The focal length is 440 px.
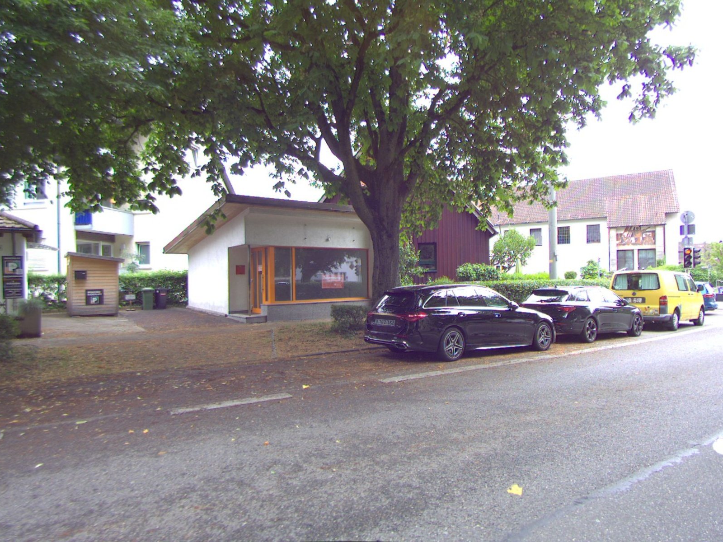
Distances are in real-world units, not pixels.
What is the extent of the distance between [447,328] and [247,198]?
8196 millimetres

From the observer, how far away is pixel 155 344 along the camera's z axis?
9540mm

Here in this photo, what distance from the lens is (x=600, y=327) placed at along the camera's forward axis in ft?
40.9

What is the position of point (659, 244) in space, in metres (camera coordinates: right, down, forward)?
(33.86, -2.94, 51.44)

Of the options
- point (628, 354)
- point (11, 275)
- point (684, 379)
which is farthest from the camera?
point (11, 275)

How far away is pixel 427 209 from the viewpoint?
42.0 ft

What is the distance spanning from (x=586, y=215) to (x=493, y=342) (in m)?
52.5

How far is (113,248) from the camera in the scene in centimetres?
2293

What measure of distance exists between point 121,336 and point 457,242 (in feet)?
51.3

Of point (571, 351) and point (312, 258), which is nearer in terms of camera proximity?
point (571, 351)

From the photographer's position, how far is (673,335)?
1253 centimetres

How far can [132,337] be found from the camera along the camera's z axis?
10294 mm

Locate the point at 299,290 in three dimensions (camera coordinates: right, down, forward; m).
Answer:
(-3.02, 0.90, 21.49)

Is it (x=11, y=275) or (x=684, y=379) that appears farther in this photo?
(x=11, y=275)

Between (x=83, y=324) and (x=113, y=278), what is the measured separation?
3.88 m

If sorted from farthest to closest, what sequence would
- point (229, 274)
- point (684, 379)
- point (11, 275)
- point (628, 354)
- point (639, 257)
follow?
point (639, 257)
point (229, 274)
point (11, 275)
point (628, 354)
point (684, 379)

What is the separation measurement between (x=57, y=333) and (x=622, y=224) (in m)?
55.8

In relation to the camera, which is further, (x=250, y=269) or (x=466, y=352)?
(x=250, y=269)

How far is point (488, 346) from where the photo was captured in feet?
33.4

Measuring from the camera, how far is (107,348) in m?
8.96

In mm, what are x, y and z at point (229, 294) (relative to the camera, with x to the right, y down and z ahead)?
(-4782, 806, 15914)

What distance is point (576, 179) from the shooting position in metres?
60.4

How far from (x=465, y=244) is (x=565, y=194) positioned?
43.6 meters
